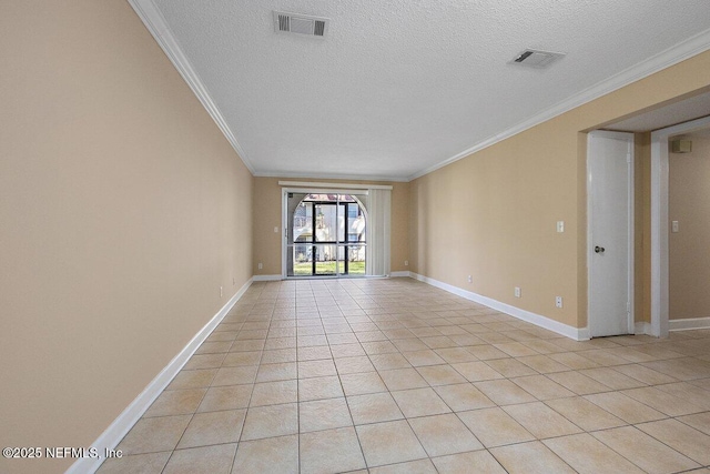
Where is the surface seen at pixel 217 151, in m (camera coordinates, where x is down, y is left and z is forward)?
(-1.03, 1.66, 3.66)

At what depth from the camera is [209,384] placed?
222 centimetres

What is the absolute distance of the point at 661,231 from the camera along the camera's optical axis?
328 cm

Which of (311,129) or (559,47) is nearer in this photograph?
(559,47)

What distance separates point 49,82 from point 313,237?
21.8ft

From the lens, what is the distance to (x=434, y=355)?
108 inches

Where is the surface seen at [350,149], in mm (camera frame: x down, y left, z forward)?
(-1436, 82, 4957)

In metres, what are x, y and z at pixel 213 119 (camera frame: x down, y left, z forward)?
(-1.33, 1.60, 3.41)

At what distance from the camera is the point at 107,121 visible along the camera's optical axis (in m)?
1.47

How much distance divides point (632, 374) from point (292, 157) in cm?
524

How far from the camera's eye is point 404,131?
4.10 m

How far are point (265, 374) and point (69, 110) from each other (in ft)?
6.62

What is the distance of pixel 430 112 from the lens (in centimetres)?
346

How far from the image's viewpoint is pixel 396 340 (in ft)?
10.3

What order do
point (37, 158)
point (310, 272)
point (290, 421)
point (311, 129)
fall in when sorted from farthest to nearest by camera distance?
point (310, 272) > point (311, 129) > point (290, 421) > point (37, 158)

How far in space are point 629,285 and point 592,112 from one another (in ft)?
6.37

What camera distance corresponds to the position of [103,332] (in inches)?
57.1

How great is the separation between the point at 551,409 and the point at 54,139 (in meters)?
2.91

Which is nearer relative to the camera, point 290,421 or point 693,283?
point 290,421

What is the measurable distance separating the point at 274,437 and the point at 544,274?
3321 millimetres

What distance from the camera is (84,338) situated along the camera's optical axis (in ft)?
4.33

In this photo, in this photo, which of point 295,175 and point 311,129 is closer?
point 311,129

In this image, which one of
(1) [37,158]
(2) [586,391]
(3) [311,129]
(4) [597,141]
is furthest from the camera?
(3) [311,129]
